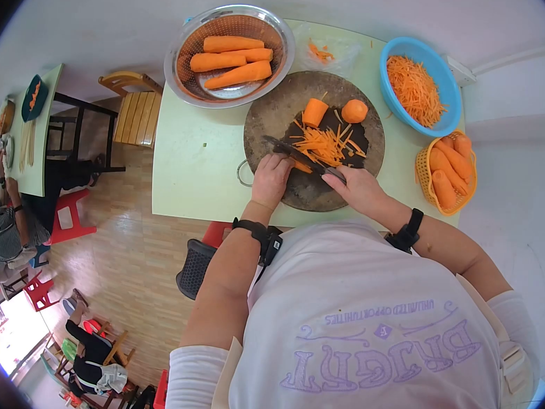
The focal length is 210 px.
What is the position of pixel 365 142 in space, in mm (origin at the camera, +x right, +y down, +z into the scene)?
(226, -150, 471)

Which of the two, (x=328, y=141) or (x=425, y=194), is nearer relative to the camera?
(x=328, y=141)

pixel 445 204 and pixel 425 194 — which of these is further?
pixel 425 194

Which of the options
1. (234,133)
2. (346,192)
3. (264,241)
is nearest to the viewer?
(346,192)

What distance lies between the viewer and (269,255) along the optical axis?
1.383 ft

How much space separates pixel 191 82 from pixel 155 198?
318 millimetres

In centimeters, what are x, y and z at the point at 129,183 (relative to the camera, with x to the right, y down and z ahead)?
(-96.5, -13.2, 120.3)

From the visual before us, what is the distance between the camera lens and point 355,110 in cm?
40.5

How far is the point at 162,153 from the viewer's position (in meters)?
0.497

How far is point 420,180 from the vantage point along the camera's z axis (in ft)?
1.647

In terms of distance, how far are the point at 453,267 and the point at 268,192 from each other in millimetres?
370

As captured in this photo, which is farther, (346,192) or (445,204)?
(445,204)

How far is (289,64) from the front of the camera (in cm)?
38.0

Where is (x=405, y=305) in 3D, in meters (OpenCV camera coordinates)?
(0.125, 0.098, 0.157)

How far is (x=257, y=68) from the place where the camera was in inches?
16.87

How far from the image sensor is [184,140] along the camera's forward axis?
0.495 metres

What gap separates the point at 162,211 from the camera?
518 millimetres

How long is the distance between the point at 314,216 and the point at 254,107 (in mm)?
301

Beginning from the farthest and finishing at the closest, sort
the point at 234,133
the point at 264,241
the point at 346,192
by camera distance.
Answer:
1. the point at 234,133
2. the point at 264,241
3. the point at 346,192

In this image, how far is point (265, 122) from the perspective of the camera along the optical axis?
46.1 cm

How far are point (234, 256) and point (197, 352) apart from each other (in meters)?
0.176

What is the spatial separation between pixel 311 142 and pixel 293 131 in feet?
0.164

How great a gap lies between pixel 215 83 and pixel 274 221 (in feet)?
1.217
